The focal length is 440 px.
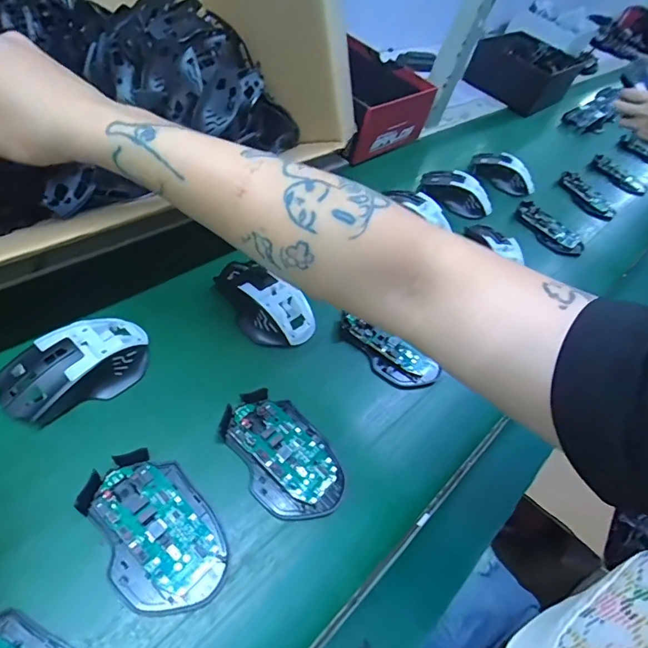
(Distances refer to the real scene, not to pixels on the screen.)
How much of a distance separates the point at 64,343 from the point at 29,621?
187 millimetres

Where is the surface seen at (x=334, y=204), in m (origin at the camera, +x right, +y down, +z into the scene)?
(0.007, -0.075, 0.273)

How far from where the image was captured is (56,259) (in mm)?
434

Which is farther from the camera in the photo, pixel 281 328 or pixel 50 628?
pixel 281 328

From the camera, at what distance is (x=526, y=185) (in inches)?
28.63

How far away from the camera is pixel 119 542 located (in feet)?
1.00

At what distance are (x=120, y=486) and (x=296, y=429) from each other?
0.462 ft

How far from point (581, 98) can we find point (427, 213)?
4.113ft

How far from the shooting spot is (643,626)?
0.19 m

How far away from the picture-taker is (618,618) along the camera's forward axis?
0.652ft

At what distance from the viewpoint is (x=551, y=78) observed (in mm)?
1031

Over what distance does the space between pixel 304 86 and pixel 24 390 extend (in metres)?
0.40

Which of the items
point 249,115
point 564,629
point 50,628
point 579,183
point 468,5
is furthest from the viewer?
point 579,183

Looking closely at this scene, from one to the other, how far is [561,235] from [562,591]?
50.1cm

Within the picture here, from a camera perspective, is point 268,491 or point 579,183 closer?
point 268,491

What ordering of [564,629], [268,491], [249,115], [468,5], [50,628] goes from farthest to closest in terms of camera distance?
[468,5]
[249,115]
[268,491]
[50,628]
[564,629]

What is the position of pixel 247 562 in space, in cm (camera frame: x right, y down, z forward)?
(-5.6, 17.2, 31.5)

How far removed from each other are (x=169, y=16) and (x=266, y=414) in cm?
44.4

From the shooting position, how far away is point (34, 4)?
1.286 feet

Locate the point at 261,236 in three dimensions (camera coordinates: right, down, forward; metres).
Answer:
(-0.041, -0.058, 0.287)

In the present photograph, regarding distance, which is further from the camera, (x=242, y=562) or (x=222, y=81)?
(x=222, y=81)

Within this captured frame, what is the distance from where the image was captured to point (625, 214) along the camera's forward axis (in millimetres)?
783

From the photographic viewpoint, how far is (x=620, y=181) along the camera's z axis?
88.1 cm
